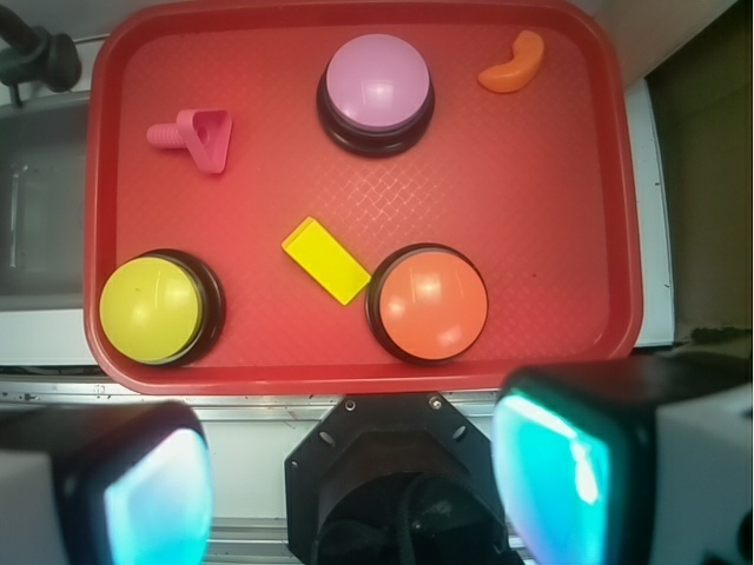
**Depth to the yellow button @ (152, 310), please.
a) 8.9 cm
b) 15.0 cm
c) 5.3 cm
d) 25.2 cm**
d) 25.2 cm

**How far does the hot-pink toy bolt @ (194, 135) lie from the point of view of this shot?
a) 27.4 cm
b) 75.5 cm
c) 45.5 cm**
a) 27.4 cm

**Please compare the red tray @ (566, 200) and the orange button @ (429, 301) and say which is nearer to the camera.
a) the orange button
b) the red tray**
a) the orange button

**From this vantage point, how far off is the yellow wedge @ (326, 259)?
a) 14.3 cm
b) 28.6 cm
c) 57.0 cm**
b) 28.6 cm

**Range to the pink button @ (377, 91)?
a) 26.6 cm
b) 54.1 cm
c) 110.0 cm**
a) 26.6 cm

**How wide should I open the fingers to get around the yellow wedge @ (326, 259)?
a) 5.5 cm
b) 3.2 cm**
b) 3.2 cm

